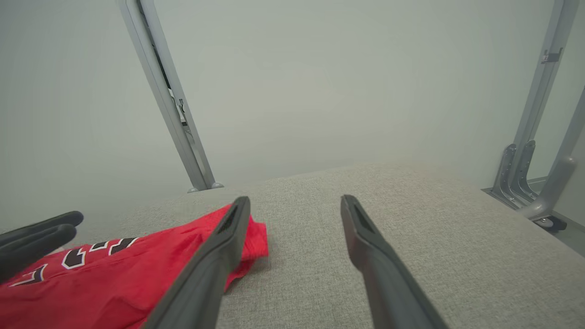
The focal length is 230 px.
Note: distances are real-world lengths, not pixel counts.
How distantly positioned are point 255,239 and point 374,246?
0.536ft

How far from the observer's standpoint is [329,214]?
0.972ft

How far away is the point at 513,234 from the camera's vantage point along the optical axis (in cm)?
23.6

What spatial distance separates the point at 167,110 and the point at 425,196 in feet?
2.097

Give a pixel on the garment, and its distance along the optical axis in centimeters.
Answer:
[137,274], 20.5 centimeters

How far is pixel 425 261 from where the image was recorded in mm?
216

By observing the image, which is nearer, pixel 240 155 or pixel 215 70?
pixel 215 70

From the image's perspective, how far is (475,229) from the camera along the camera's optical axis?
9.70 inches

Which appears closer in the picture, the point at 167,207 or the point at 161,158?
the point at 167,207

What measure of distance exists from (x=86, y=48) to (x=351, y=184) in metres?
0.695

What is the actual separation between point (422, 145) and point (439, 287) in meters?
0.608

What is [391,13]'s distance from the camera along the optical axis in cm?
52.6

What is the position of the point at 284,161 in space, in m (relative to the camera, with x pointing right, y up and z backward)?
(-0.022, 0.068, -0.706)

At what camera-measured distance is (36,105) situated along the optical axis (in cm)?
57.2

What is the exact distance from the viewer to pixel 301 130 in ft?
2.164

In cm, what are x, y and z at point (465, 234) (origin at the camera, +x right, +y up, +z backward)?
(18.9, -5.6, -24.1)

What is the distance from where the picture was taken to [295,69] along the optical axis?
58.2 cm

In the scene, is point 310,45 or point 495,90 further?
point 495,90
